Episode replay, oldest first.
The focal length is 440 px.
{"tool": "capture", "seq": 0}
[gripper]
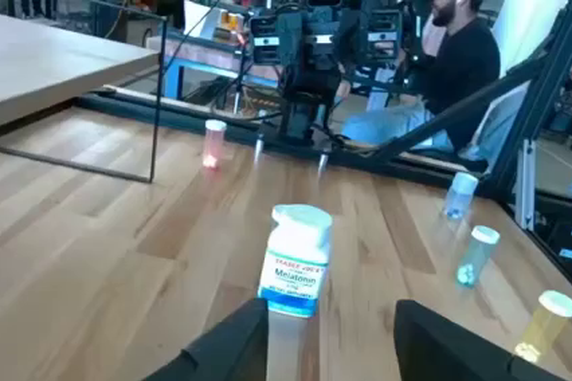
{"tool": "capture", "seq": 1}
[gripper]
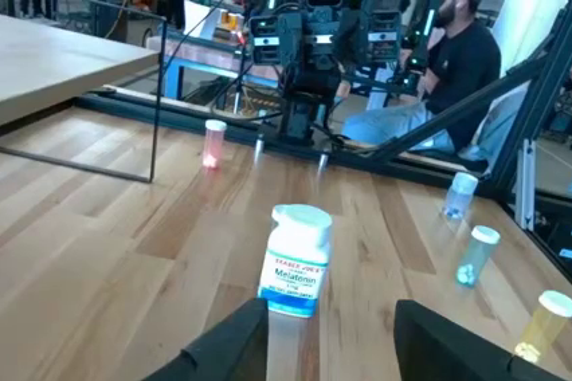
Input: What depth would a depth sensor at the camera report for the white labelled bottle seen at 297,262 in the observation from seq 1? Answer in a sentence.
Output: It's about 13.0 in away.
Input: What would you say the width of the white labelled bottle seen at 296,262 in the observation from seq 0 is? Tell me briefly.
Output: Just about 2.0 in.
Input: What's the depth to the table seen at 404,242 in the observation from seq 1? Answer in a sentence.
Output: I'd estimate 20.9 in.
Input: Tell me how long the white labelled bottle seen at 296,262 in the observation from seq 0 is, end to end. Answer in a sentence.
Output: It's about 3.5 in long.
